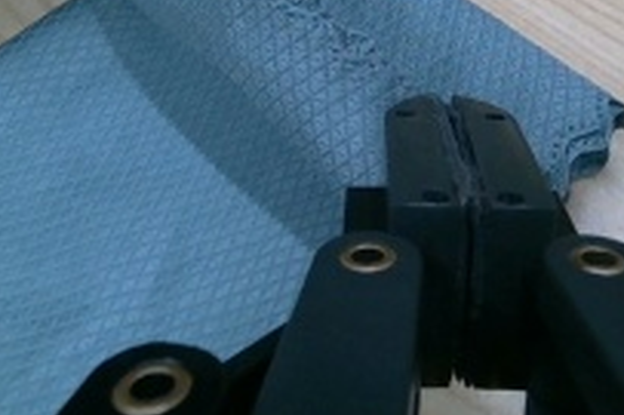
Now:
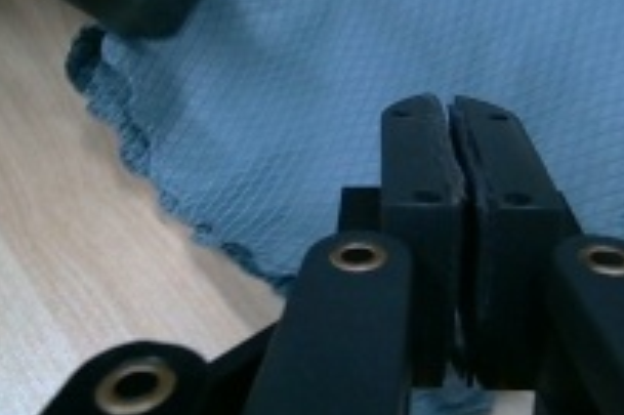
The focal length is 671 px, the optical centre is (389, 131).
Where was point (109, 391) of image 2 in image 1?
on the gripper
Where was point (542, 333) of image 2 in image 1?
on the gripper
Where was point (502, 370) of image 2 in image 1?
on the gripper
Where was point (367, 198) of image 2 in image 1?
on the gripper
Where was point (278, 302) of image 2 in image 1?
out of view
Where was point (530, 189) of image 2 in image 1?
on the gripper
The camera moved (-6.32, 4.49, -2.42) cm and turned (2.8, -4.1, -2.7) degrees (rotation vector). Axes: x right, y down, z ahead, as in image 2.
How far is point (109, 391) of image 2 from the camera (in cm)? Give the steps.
Same point in image 1: it moves with the camera, so can't triangulate
Estimated depth ≈ 5.5 cm
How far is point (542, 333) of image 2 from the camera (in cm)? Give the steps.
Same point in image 1: it moves with the camera, so can't triangulate
Estimated depth ≈ 7.5 cm
